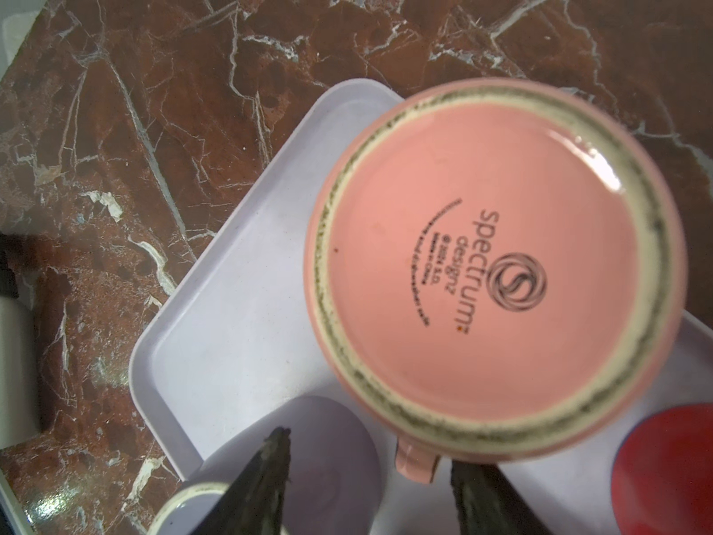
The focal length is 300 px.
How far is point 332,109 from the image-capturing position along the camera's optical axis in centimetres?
20.9

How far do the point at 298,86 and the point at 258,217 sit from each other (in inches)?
3.80

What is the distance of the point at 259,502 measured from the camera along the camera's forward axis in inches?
2.66

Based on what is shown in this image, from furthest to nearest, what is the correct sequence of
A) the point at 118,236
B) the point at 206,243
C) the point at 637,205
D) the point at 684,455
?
the point at 118,236, the point at 206,243, the point at 684,455, the point at 637,205

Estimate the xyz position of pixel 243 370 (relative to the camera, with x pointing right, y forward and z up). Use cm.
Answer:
(-7.8, 21.3, -6.8)

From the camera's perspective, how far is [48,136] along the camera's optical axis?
0.302 m

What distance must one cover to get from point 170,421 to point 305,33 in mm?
287

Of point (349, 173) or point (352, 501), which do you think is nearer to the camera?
point (349, 173)

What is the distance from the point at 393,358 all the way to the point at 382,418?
1.3 cm

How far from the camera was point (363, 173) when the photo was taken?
0.244 feet

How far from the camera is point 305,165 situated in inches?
8.42

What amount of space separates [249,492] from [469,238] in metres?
0.073

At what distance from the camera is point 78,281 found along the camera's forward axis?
0.272 meters

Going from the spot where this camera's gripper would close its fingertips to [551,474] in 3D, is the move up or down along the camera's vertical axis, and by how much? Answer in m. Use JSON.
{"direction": "down", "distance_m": 0.051}

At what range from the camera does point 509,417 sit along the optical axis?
0.201 feet

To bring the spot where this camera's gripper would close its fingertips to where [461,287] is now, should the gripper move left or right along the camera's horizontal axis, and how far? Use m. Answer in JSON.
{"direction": "right", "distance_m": 0.022}

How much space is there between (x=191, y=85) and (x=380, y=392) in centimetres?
28.9

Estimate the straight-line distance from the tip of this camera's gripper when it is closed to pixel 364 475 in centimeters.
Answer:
8.6

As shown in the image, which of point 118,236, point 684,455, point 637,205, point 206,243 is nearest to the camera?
point 637,205

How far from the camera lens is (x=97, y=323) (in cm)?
26.0

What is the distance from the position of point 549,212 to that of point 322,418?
0.153m

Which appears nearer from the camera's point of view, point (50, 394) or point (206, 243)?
point (206, 243)

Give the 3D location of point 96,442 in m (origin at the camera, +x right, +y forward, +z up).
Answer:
(-0.209, 0.248, -0.132)

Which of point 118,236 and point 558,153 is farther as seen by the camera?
point 118,236

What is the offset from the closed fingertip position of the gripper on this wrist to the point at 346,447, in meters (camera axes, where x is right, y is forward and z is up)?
(-0.007, 0.066, -0.039)

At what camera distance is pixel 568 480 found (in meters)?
0.152

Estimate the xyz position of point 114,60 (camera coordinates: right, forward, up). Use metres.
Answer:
(-0.222, 0.286, 0.178)
